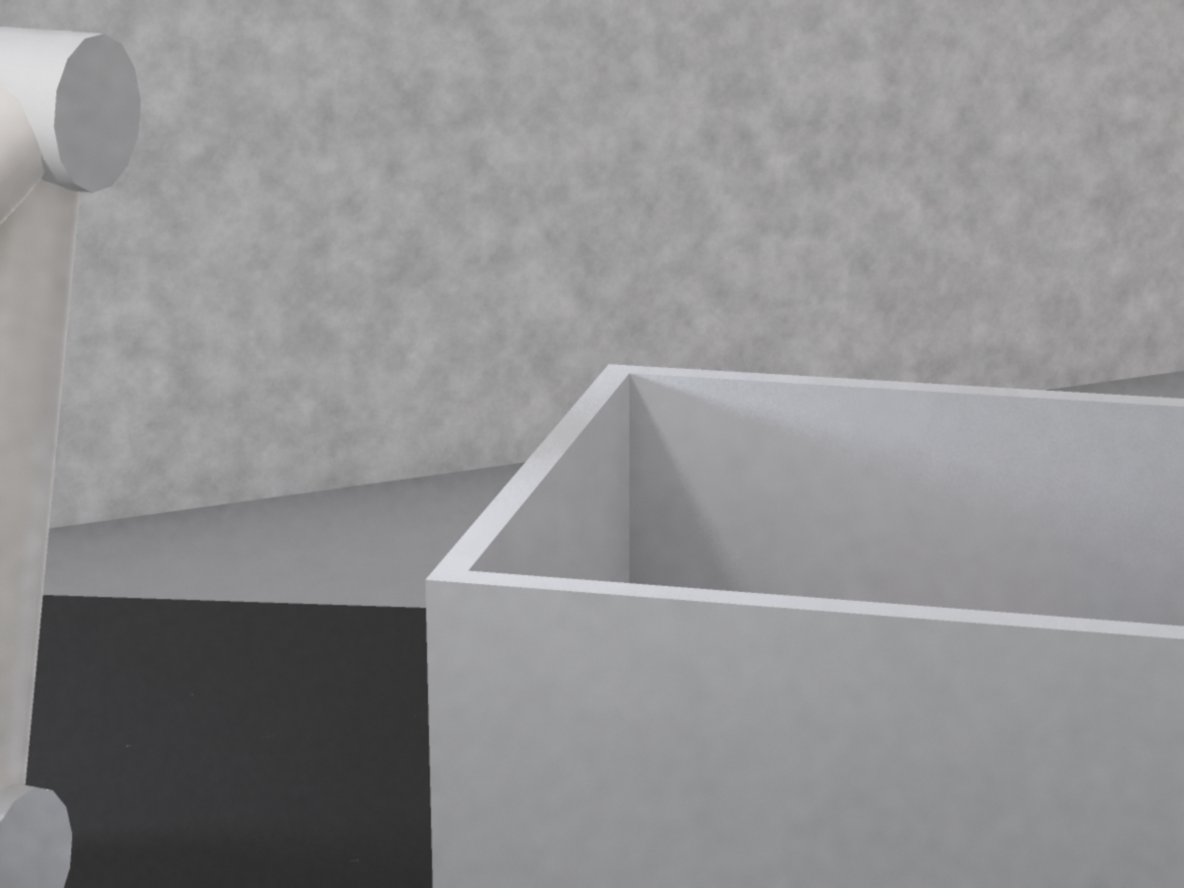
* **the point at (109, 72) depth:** 1045 mm
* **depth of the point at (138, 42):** 4475 mm
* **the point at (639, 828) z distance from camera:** 1061 mm
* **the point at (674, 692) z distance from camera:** 1042 mm
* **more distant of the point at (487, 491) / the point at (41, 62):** the point at (487, 491)
